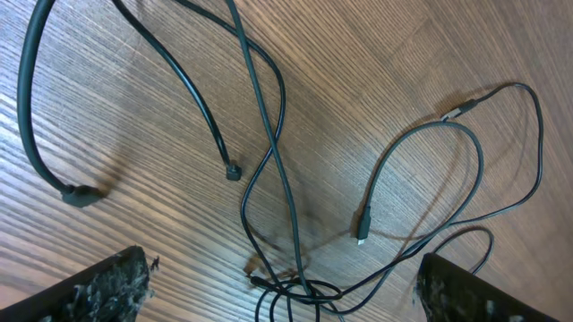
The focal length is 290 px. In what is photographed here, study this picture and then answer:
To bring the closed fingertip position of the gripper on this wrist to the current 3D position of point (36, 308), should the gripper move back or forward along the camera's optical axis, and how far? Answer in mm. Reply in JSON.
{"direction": "back", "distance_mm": 39}

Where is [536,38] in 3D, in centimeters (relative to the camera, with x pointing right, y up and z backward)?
(22.3, 11.0, -25.7)

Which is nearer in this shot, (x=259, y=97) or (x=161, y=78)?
(x=161, y=78)

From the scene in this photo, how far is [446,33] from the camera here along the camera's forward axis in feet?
0.75

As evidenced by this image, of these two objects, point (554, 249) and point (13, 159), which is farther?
point (554, 249)

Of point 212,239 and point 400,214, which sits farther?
point 400,214

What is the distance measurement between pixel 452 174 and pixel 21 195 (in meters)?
0.35

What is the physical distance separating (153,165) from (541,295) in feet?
1.92

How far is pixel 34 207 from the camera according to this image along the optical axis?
0.617ft

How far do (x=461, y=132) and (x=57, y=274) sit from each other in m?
0.35

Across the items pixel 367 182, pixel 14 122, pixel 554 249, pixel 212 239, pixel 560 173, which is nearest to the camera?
pixel 14 122

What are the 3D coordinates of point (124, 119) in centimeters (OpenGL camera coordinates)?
(-10.4, 2.7, -18.4)

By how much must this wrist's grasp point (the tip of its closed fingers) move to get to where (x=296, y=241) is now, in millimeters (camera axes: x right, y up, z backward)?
(9, -38, -163)

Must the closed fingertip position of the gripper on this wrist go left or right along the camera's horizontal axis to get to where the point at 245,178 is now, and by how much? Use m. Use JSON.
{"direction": "left", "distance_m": 0.031}

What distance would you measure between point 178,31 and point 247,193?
122 millimetres

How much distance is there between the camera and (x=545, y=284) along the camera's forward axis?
1.440 ft

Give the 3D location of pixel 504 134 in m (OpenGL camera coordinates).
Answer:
(0.220, 0.028, -0.291)

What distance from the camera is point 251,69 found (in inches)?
7.63

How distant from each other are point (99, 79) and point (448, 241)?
365mm

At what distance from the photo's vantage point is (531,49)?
259 millimetres

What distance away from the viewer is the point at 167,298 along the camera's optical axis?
0.807 feet

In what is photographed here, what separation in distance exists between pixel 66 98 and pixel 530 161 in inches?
16.88

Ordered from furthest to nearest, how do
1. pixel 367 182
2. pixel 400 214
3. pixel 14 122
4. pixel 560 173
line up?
1. pixel 560 173
2. pixel 400 214
3. pixel 367 182
4. pixel 14 122

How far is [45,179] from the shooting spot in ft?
0.59

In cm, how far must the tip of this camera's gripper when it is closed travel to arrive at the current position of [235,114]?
13.2

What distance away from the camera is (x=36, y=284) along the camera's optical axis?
0.21 metres

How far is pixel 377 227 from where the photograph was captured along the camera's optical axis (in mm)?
287
